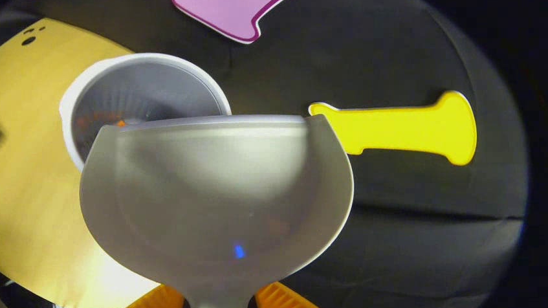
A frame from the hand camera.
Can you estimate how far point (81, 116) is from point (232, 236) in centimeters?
approximately 24.4 cm
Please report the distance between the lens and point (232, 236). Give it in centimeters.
approximately 15.2 cm
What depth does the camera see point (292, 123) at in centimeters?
approximately 19.9 cm
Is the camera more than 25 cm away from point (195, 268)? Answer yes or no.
no
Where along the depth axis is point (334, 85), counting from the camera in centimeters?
approximately 28.6 cm
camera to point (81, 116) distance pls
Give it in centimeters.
approximately 17.1 cm
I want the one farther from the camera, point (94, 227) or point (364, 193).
point (364, 193)
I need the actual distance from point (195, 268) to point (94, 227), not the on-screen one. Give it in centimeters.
approximately 8.3 cm
